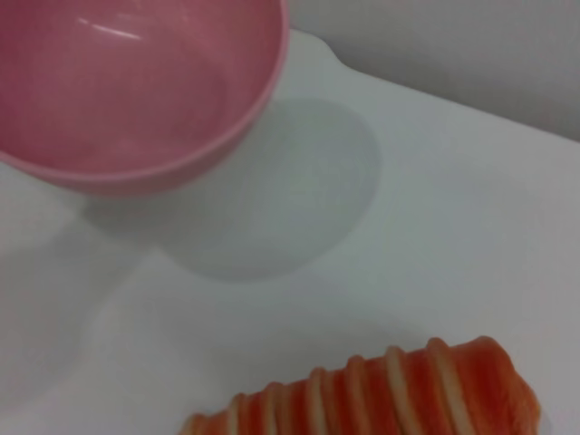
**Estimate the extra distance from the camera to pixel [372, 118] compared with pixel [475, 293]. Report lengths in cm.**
9.6 cm.

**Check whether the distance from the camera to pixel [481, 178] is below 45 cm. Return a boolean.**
True

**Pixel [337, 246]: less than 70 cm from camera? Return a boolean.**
True

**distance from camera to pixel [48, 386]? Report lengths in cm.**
27.0 cm.

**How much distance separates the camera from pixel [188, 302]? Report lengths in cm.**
29.4 cm.

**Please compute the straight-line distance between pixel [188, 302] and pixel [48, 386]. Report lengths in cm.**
7.7 cm.

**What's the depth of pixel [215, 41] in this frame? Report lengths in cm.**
29.2 cm.

